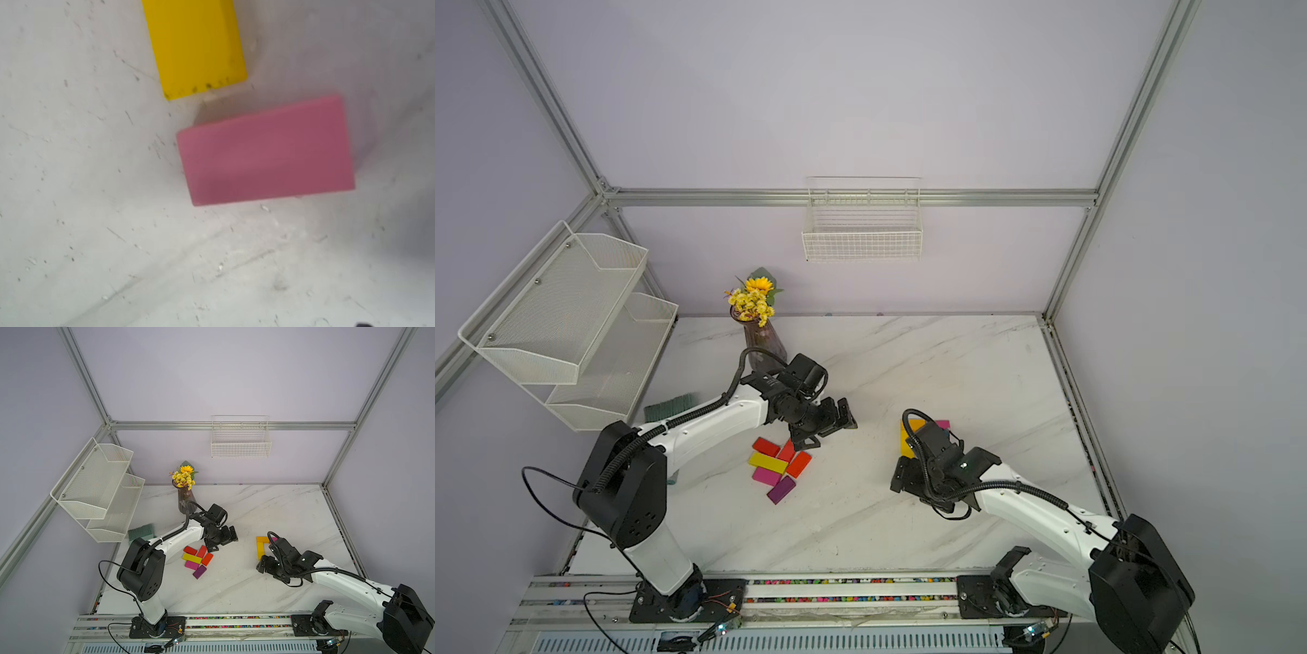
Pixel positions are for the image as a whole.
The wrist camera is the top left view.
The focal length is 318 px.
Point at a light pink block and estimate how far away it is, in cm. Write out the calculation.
Pixel: (269, 151)
Edges: (184, 170), (349, 141)
Apparent size = sqrt((349 - 184)^2 + (170 - 141)^2) = 168 px
Actual size ≈ 6.0 cm
Depth = focal length * actual size / apparent size = 318 * 6.0 / 168 = 11.4 cm
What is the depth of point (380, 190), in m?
0.114
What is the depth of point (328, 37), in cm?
10.9
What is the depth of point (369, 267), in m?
0.123
